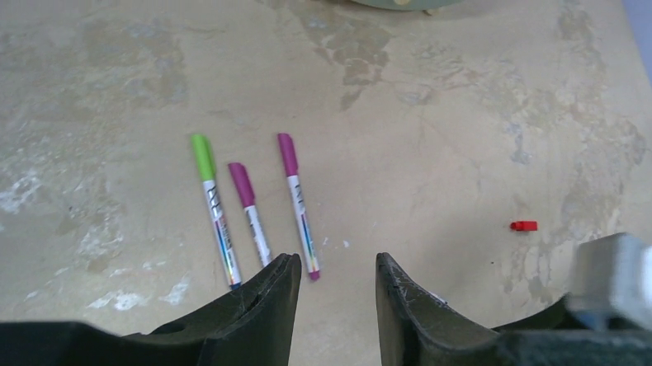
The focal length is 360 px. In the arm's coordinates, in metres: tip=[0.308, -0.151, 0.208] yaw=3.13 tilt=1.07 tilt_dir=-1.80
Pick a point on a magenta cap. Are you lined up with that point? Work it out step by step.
Magenta cap: pixel (239, 175)
Going straight down, the gripper lands at: (267, 264)
Error right in the picture ≈ -0.030 m
Error up in the picture ≈ 0.078 m
Picture right, in the arm's axes = (cos(yaw), sin(yaw)) = (cos(3.13), sin(3.13)) = (-1.000, 0.012)
Picture up, in the arm's axes = (-sin(yaw), cos(yaw)) = (-0.012, -1.000)
Move = error right · picture right + error up · picture up = -0.030 · (-1.000, 0.012) + 0.078 · (-0.012, -1.000) = (0.029, -0.078) m
Target = tip + move = (0.308, -0.151) + (0.029, -0.078) = (0.337, -0.229) m
Distance to move = √(0.029² + (-0.078)²) = 0.083 m
Lined up (within 0.02 m)? 0.083 ≥ 0.02, so no
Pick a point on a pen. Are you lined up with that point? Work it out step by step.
Pen: pixel (283, 136)
Going straight down, the gripper lands at: (267, 264)
Error right in the picture ≈ 0.008 m
Error up in the picture ≈ 0.119 m
Picture right, in the arm's axes = (cos(yaw), sin(yaw)) = (cos(3.13), sin(3.13)) = (-1.000, 0.012)
Picture up, in the arm's axes = (-sin(yaw), cos(yaw)) = (-0.012, -1.000)
Move = error right · picture right + error up · picture up = 0.008 · (-1.000, 0.012) + 0.119 · (-0.012, -1.000) = (-0.009, -0.119) m
Target = tip + move = (0.308, -0.151) + (-0.009, -0.119) = (0.299, -0.270) m
Distance to move = √((-0.009)² + (-0.119)²) = 0.119 m
Lined up (within 0.02 m)? 0.119 ≥ 0.02, so no
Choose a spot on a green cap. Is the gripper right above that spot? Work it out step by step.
Green cap: pixel (200, 142)
Going straight down, the gripper lands at: (267, 264)
Error right in the picture ≈ -0.064 m
Error up in the picture ≈ 0.103 m
Picture right, in the arm's axes = (cos(yaw), sin(yaw)) = (cos(3.13), sin(3.13)) = (-1.000, 0.012)
Picture up, in the arm's axes = (-sin(yaw), cos(yaw)) = (-0.012, -1.000)
Move = error right · picture right + error up · picture up = -0.064 · (-1.000, 0.012) + 0.103 · (-0.012, -1.000) = (0.063, -0.104) m
Target = tip + move = (0.308, -0.151) + (0.063, -0.104) = (0.371, -0.255) m
Distance to move = √(0.063² + (-0.104)²) = 0.122 m
Lined up (within 0.02 m)? 0.122 ≥ 0.02, so no
